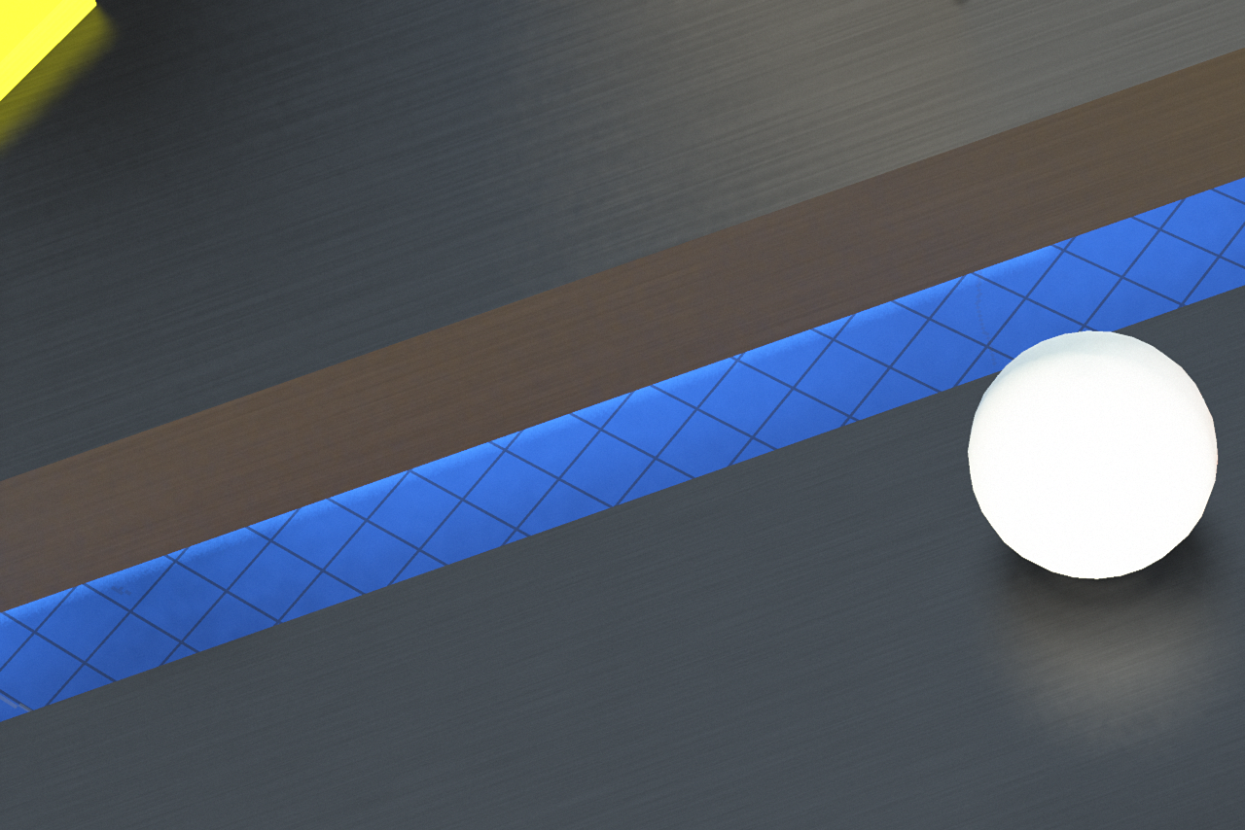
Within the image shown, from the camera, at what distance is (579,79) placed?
12.59 inches

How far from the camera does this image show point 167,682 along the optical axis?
670mm

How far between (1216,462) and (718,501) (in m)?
0.09

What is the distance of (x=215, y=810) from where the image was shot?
65.2cm

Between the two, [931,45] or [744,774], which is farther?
[744,774]

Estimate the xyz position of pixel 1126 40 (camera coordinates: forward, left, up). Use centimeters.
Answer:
(31.1, -4.3, 3.2)

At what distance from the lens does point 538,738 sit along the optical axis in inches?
25.55

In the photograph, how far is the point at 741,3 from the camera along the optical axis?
1.055 ft

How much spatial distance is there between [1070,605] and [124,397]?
0.36 m

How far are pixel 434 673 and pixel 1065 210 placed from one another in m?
0.36

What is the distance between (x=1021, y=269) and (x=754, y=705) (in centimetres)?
11.7

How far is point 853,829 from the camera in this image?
627 mm

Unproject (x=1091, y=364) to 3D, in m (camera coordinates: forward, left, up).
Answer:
(0.623, -0.079, 0.008)

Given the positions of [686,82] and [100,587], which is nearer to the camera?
[686,82]

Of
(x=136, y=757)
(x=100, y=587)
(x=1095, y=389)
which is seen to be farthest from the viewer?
(x=100, y=587)

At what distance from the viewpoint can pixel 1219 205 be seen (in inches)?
28.06

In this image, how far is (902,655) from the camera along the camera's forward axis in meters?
0.65
